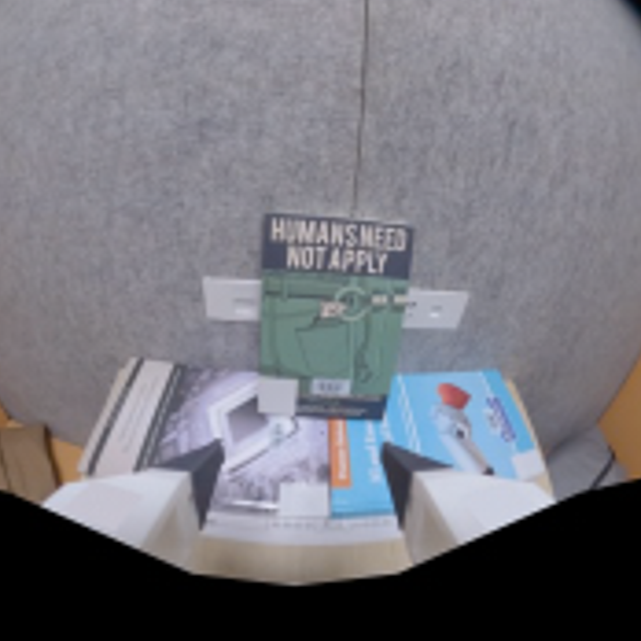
| the grey felt wall at (160, 123) z distance from camera | 226 mm |
| range the point at (344, 521) to the point at (484, 222) | 325 mm |
| the point at (351, 466) → the point at (75, 204) length | 404 mm |
